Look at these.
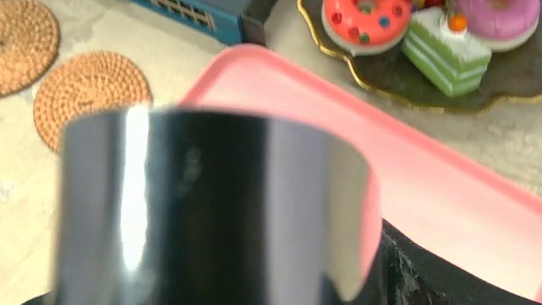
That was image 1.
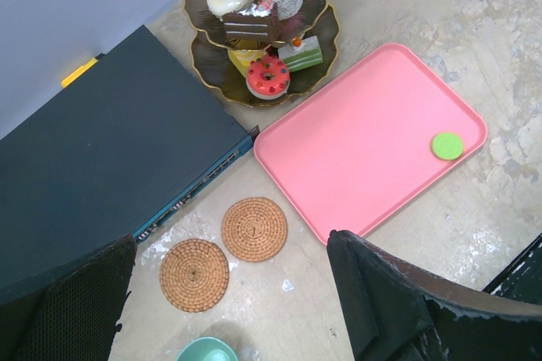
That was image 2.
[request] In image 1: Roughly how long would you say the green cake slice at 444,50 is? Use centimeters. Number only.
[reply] 6.9
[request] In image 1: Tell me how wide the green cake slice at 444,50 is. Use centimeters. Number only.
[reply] 3.8
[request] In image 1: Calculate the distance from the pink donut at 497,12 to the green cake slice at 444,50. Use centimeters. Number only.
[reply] 6.5
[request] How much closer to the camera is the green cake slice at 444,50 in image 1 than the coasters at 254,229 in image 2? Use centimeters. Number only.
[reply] 16.8
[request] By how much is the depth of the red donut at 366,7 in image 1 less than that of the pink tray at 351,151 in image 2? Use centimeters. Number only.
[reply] 16.6
